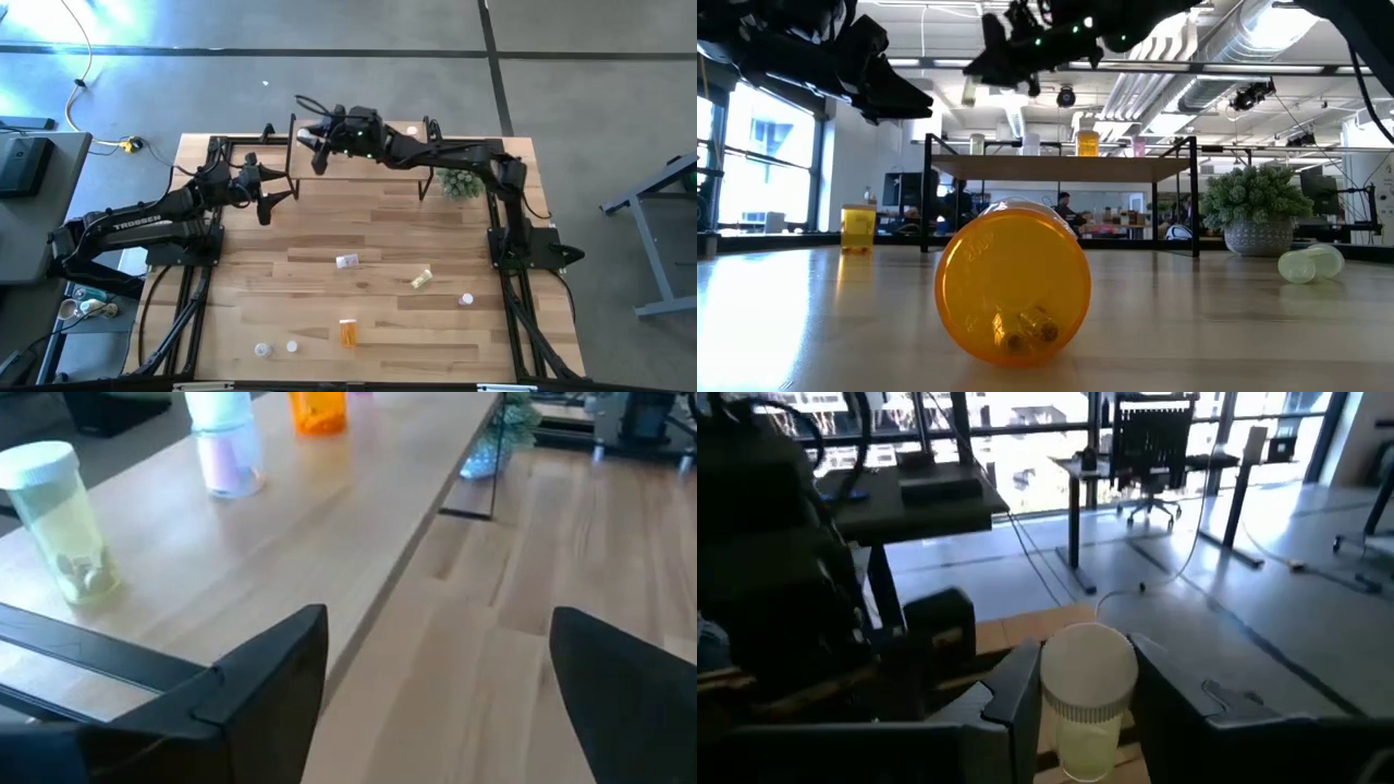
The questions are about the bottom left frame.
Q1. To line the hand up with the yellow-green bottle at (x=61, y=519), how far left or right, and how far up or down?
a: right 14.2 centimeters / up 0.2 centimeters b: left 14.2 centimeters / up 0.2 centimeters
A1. b

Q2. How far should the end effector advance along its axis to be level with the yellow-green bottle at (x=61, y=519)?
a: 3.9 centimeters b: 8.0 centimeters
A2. b

